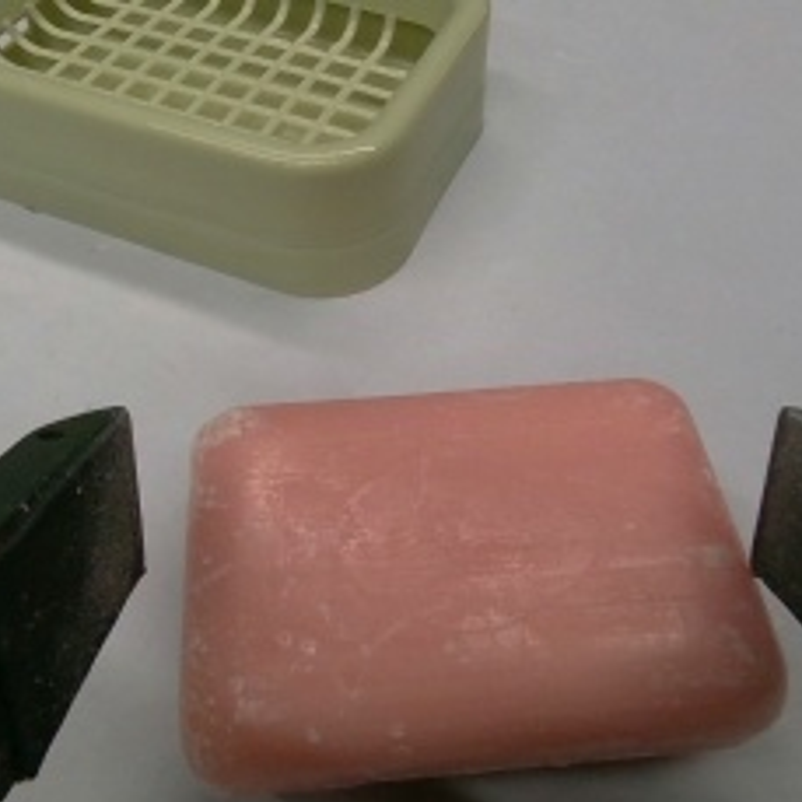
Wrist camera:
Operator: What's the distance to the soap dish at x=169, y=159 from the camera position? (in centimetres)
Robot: 14.8 cm
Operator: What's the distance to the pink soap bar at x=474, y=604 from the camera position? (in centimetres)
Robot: 9.4 cm
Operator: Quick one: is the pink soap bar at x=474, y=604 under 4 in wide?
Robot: yes
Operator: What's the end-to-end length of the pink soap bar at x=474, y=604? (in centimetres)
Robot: 6.6 cm
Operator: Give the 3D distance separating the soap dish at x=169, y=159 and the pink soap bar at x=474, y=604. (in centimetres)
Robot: 10.5 cm
